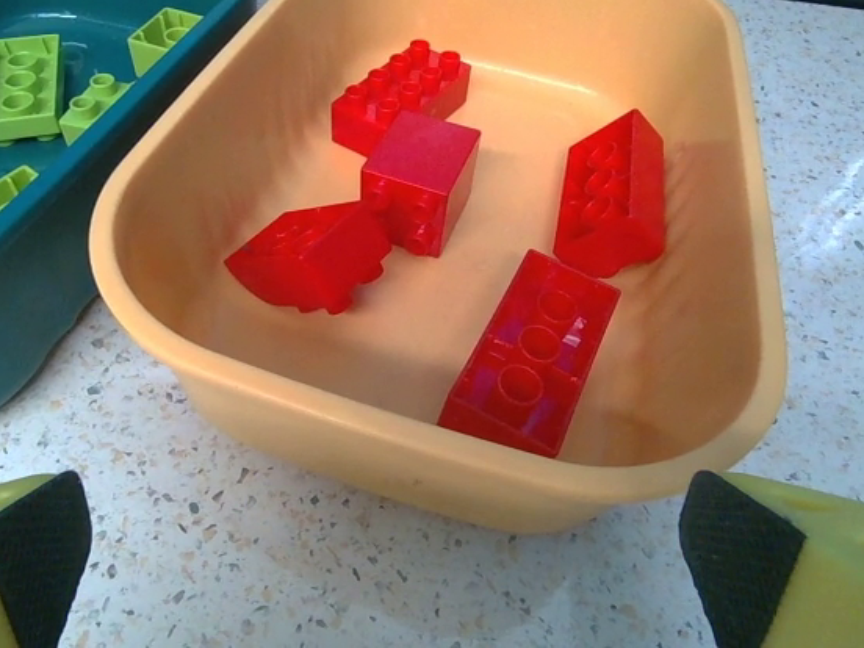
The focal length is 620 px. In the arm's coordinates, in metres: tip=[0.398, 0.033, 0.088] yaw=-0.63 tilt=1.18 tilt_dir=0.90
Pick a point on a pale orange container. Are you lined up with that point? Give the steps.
Pale orange container: at (343, 415)
Where the gripper would land if lowered straight down: (358, 620)
Gap right in the picture ≈ -0.007 m
Gap up in the picture ≈ 0.023 m
Picture right, in the arm's axes = (cos(yaw), sin(yaw)) = (cos(-0.63), sin(-0.63)) = (0.808, -0.589)
Picture up, in the arm's axes = (-sin(yaw), cos(yaw)) = (0.589, 0.808)
Move = gap right × picture right + gap up × picture up = -0.007 × (0.808, -0.589) + 0.023 × (0.589, 0.808) = (0.008, 0.023) m
Target = tip + move = (0.398, 0.033) + (0.008, 0.023) = (0.406, 0.056) m
Length of the move = √(0.008² + 0.023²) = 0.024 m
Lined up (within 0.02 m)? 0.024 ≥ 0.02, so no
